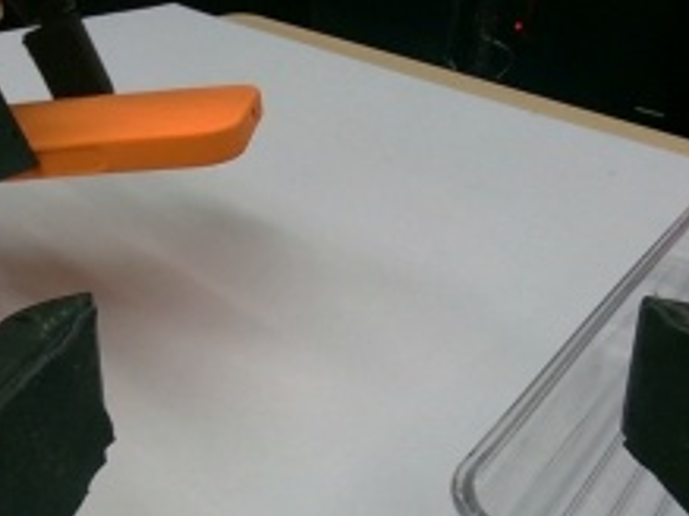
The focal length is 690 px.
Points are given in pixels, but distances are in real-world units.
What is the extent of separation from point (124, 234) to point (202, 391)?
115 millimetres

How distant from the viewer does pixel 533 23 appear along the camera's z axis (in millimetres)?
2032

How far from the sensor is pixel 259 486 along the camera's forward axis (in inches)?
7.91

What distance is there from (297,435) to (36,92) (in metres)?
0.350

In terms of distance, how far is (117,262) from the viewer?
0.295 meters

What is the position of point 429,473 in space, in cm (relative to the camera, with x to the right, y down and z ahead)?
(2.6, 6.7, 21.0)

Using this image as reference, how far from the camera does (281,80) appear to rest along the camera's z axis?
1.685 ft

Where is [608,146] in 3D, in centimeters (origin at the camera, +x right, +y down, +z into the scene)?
(16.7, -7.0, 44.7)

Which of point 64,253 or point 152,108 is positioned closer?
point 152,108

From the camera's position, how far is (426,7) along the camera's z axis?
5.374 feet

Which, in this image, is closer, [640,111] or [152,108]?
[152,108]

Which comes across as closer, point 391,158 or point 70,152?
point 70,152

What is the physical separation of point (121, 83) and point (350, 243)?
25.8cm

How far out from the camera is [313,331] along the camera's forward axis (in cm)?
26.5

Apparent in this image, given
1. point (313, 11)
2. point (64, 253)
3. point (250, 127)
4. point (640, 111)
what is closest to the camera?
point (250, 127)

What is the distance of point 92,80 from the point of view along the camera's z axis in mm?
271

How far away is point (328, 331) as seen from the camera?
0.266 metres

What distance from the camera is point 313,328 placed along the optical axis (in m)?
0.267

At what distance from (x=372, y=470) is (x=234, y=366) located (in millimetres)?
66

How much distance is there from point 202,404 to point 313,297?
75mm

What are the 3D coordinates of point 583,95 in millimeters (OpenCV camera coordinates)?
(670, -455, 1986)

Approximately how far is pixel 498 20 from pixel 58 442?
84.85 inches

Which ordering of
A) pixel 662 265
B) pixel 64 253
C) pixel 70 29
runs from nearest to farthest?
pixel 662 265, pixel 70 29, pixel 64 253
